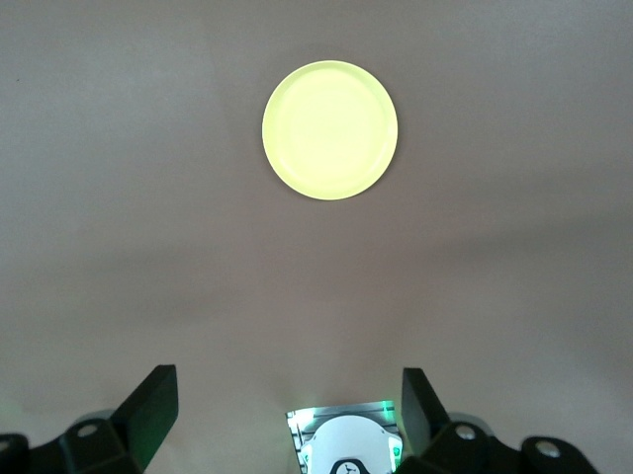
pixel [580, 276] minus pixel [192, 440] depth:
-14.1 cm
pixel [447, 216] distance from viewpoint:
56.8 cm
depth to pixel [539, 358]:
63.8 cm
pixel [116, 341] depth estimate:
66.5 cm
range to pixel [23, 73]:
53.1 cm
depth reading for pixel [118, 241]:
60.4 cm
